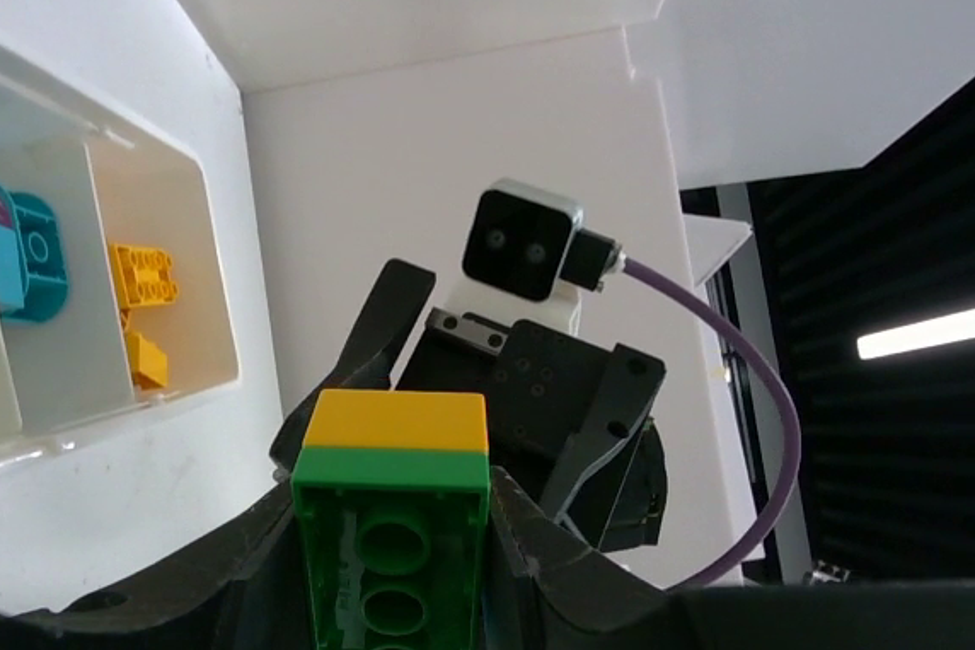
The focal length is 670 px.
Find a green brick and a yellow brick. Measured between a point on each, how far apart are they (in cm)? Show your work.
Green brick: at (391, 521), depth ≈ 11.0 cm
Yellow brick: at (421, 420), depth ≈ 12.3 cm
Gap in the image plane ≈ 1.7 cm
Depth gap = 12.3 - 11.0 = 1.3 cm
Total distance = √(gap in the image plane² + depth gap²) = √(1.7² + 1.3²) = 2.1 cm
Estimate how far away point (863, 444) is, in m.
3.694
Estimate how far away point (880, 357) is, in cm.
343.7
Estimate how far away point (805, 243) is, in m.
4.003
